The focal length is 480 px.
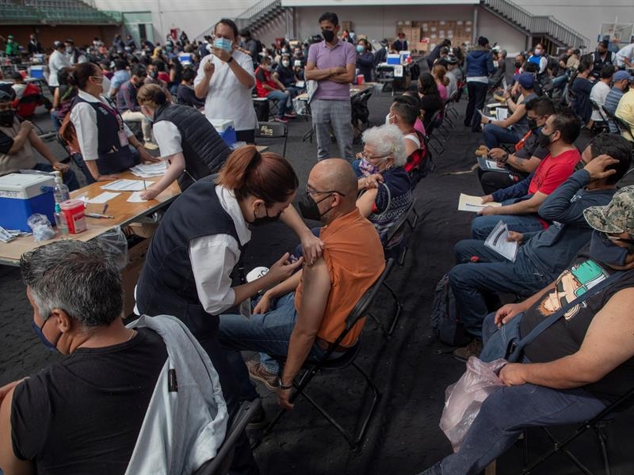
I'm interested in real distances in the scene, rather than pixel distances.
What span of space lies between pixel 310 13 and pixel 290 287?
25.2m

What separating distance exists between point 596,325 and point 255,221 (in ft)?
4.30

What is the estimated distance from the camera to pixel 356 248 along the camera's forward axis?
2.06 m

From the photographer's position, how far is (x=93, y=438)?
4.07 feet

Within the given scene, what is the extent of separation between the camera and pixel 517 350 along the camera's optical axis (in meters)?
2.10

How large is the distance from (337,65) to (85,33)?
27.6 metres

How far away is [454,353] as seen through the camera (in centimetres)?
299

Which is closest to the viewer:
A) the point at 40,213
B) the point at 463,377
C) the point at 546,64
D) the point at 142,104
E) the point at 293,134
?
the point at 463,377

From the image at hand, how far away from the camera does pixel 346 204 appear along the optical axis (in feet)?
7.00

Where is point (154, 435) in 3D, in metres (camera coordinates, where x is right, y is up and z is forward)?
(-0.43, -0.53, 1.29)

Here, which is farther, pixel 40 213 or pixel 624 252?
pixel 40 213

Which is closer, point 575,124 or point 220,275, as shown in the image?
point 220,275

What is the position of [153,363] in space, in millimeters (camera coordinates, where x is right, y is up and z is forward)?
(-454, -351, 1350)

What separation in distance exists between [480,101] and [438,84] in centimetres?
163

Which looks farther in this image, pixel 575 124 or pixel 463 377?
pixel 575 124

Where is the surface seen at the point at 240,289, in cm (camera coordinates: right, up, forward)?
(-32, -22, 205)

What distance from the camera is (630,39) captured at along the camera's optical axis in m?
17.1

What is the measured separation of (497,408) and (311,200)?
45.1 inches

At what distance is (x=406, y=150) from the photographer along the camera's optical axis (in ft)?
12.7

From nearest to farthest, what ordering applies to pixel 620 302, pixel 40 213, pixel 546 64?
pixel 620 302 < pixel 40 213 < pixel 546 64

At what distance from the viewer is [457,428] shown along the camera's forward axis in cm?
204

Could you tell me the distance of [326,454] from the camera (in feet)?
7.68

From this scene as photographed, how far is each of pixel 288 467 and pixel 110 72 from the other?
13.5 metres
